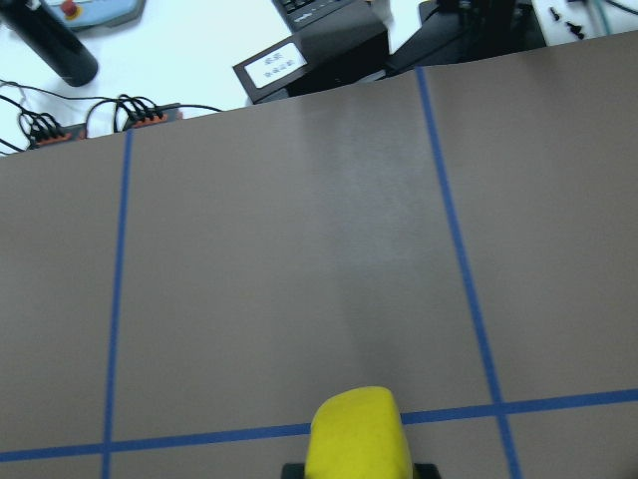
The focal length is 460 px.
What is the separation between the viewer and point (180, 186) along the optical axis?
1.893ft

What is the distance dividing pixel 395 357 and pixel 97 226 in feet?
1.298

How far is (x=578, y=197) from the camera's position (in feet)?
1.595

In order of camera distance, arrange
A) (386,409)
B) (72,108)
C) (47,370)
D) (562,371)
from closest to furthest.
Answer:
(386,409)
(562,371)
(47,370)
(72,108)

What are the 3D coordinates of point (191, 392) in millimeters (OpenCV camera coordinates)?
(-132, 161, 478)

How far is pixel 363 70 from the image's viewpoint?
697 millimetres

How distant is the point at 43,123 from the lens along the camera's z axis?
82.0cm

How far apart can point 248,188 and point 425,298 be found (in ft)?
0.807

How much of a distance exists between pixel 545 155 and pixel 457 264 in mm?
164

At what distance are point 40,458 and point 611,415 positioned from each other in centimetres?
56.1

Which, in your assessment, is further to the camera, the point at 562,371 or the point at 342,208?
the point at 342,208

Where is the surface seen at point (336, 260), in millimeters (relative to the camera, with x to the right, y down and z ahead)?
(19, 25, 505)

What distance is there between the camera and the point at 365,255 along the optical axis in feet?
1.648

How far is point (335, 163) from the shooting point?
55.2 cm

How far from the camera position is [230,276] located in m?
0.519

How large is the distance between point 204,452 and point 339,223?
27.4 centimetres

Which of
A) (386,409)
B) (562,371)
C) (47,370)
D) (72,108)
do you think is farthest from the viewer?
(72,108)

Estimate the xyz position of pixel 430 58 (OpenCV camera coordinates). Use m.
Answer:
(0.158, -0.256, 0.656)

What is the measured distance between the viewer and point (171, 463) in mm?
455

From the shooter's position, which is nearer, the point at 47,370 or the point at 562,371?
the point at 562,371

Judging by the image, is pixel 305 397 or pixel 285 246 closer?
pixel 305 397

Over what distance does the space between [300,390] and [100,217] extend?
33.5 cm

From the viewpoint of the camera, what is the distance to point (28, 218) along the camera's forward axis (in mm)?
598
